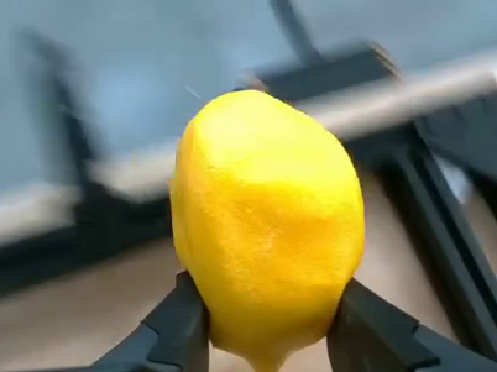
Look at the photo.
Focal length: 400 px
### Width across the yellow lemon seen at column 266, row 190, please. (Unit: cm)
Close to 4.4 cm.

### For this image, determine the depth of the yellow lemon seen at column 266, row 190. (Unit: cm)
Somewhere near 8.5 cm.

